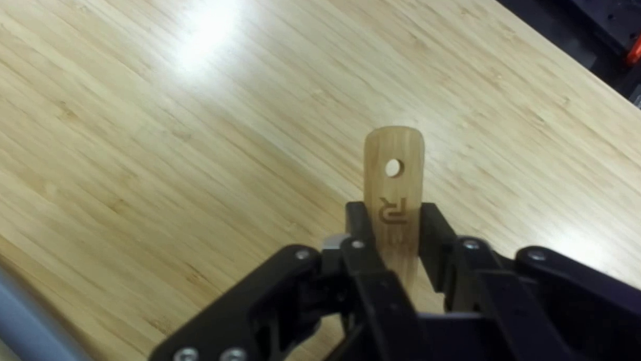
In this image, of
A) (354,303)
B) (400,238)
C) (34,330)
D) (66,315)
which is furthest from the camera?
(66,315)

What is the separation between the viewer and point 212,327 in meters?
0.088

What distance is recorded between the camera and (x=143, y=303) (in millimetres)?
218

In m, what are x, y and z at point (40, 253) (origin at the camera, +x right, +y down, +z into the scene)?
(-0.156, 0.041, 0.217)

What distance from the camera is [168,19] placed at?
226mm

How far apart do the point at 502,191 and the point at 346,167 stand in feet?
0.322

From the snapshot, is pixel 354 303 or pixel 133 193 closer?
pixel 354 303

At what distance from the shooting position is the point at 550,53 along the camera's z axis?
0.795ft

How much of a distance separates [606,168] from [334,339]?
0.201 metres

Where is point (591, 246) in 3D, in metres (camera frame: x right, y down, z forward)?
(0.169, 0.041, 0.238)

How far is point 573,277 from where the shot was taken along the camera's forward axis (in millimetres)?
108

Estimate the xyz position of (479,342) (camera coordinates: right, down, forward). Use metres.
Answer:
(0.036, 0.037, 0.086)

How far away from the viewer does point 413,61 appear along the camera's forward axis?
0.236m

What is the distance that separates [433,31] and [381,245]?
0.149 metres

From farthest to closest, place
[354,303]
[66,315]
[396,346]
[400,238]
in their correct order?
[66,315], [400,238], [354,303], [396,346]

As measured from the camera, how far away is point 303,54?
23.1 cm

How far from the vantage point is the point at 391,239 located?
16.0 cm

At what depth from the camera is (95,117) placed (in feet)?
0.724

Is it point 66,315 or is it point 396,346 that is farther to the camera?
point 66,315

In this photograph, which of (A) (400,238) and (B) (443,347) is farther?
(A) (400,238)

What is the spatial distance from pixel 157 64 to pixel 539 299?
220mm

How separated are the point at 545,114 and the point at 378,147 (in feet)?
0.487

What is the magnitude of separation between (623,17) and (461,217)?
0.872 ft
